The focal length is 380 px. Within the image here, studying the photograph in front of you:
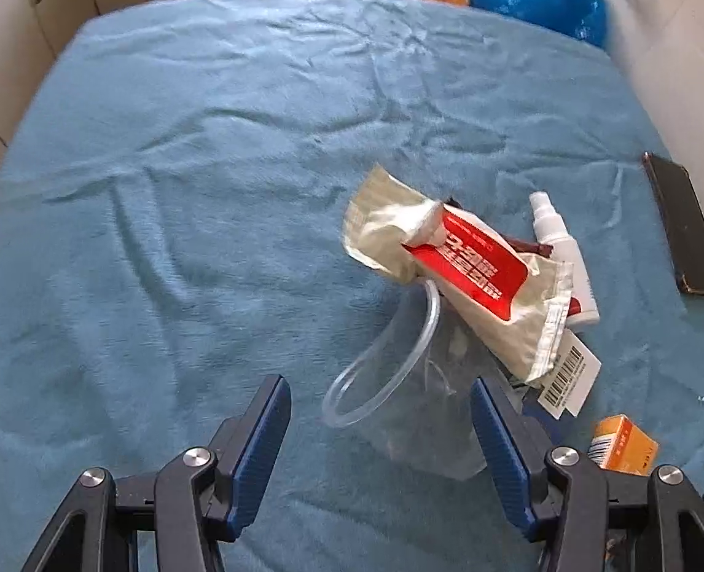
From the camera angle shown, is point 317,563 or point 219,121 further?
point 219,121

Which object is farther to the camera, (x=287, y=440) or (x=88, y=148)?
(x=88, y=148)

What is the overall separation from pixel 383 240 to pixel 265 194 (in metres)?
0.091

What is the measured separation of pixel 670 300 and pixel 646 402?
0.100m

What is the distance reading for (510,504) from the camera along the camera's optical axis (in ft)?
0.232

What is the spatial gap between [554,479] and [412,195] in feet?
0.519

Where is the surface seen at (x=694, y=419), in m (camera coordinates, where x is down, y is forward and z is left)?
(0.114, 0.203, -0.283)

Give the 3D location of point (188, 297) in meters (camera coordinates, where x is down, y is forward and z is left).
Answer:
(0.007, 0.199, 0.092)

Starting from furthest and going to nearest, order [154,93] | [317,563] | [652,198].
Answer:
[652,198], [154,93], [317,563]

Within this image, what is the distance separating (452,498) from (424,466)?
25 mm

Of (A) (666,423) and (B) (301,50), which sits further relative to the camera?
(B) (301,50)

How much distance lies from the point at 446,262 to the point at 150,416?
17.3cm

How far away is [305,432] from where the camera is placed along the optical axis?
0.598ft

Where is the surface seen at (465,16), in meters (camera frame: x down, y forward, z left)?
(-0.312, 0.340, -0.124)

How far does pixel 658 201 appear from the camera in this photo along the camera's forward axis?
0.274m

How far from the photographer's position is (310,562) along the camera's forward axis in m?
0.157

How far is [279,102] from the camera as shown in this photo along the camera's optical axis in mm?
257

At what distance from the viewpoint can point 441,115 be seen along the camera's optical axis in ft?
0.884

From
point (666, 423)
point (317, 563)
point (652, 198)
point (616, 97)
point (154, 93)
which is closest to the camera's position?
point (317, 563)

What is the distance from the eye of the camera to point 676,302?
23.9cm

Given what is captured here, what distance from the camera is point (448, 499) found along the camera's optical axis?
176 mm

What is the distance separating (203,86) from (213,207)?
0.396 ft

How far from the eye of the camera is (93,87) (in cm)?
24.9
